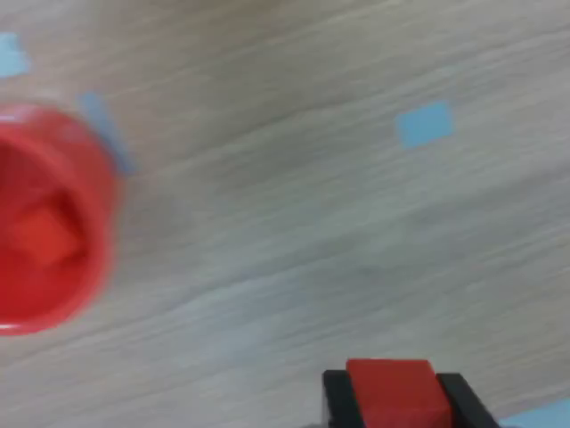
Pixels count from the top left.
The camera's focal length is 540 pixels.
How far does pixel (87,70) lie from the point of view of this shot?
about 26.3 cm
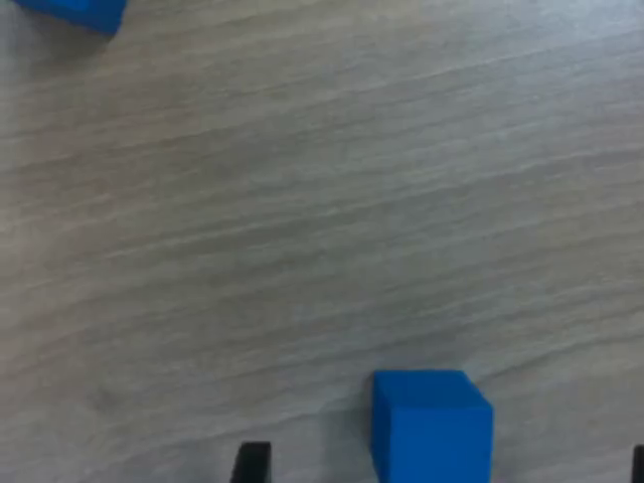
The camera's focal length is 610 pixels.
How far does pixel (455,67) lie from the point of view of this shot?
about 16.3 cm
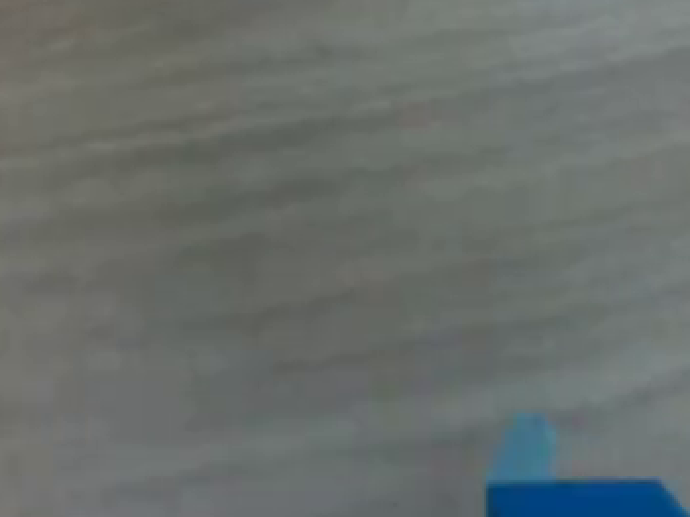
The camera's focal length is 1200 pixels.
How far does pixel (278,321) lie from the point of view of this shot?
about 19.3 cm
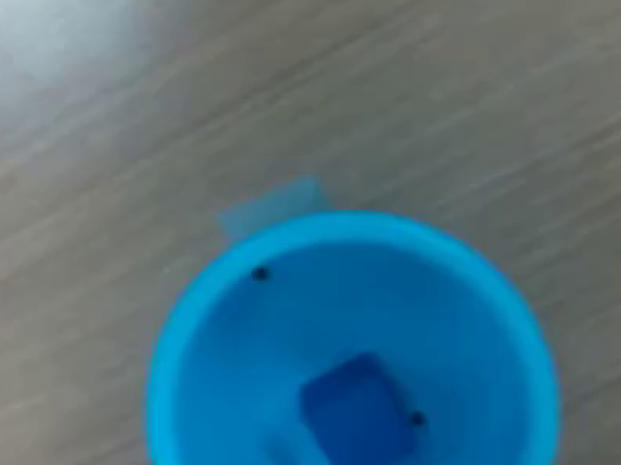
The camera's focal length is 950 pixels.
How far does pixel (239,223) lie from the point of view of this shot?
about 29.6 cm
